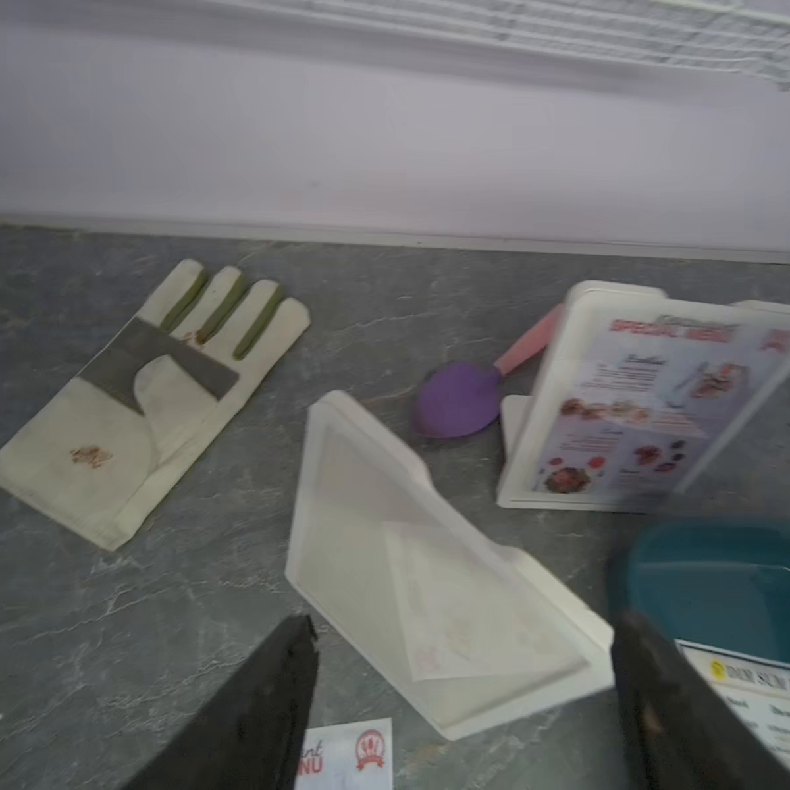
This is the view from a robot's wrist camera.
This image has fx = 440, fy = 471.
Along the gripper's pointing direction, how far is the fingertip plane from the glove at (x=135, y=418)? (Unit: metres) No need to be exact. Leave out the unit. 0.27
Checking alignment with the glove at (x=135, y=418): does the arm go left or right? left
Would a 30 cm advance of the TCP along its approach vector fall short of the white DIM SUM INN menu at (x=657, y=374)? No.
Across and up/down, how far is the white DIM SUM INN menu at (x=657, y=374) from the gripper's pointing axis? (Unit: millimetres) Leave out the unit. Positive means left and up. -137, -39
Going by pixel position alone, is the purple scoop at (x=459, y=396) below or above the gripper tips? Above.
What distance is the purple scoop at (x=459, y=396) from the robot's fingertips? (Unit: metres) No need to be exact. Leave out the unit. 0.35
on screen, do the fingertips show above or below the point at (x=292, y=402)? Below.
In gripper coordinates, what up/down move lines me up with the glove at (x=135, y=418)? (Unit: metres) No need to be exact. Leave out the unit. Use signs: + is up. -0.11
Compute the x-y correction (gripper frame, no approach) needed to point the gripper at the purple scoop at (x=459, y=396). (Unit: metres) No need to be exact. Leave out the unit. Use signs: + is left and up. -0.01, -0.12
